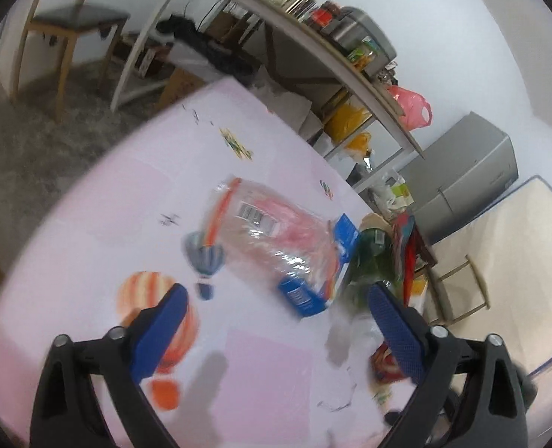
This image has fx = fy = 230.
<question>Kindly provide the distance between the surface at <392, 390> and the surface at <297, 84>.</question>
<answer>It's about 69.4 inches.</answer>
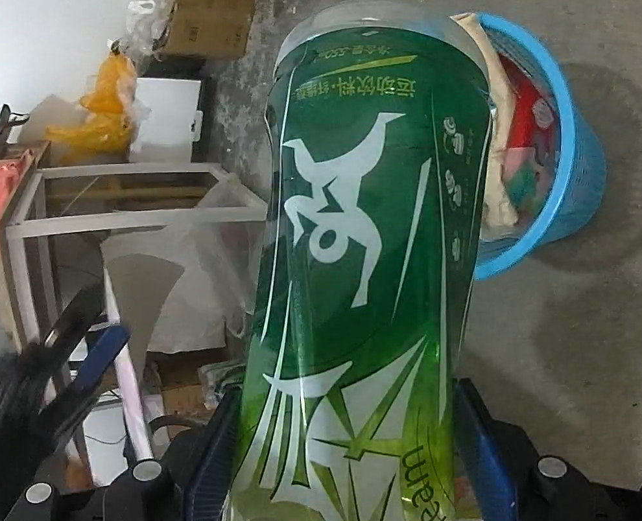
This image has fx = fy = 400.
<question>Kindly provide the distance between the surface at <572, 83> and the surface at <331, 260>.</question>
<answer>It's about 18.7 inches.</answer>
